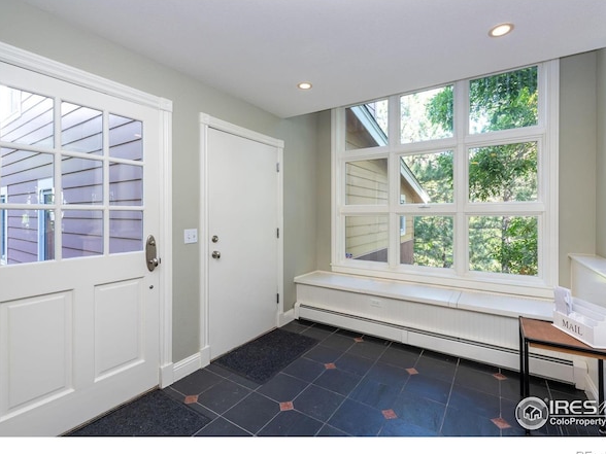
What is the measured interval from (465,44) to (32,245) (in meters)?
2.83

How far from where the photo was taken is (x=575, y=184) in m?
2.38

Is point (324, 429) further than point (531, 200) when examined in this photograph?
No

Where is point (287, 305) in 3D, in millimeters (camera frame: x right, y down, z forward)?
(-183, 913, 3428)

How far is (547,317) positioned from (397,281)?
53.6 inches

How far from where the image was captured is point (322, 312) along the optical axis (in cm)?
330

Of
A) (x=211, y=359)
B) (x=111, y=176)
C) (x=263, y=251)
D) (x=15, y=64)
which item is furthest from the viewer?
(x=263, y=251)

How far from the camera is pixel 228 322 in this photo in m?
2.73

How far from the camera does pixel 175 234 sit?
7.51 ft

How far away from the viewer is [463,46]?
1891 millimetres

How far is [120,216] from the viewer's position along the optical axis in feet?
6.56

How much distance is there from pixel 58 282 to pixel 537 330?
2794 millimetres

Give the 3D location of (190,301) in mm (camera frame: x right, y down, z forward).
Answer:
(-909, 601, 2406)

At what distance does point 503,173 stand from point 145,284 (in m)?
3.19

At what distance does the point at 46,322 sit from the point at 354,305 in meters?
2.46

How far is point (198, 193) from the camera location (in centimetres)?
244

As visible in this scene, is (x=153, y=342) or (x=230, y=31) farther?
(x=153, y=342)

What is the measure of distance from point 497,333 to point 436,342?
1.63 feet

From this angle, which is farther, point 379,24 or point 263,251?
point 263,251

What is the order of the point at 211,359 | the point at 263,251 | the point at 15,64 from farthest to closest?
1. the point at 263,251
2. the point at 211,359
3. the point at 15,64

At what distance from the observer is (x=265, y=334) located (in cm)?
311

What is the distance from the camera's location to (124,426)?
1.78 meters

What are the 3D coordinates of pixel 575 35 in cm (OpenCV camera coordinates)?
(165, -116, 174)
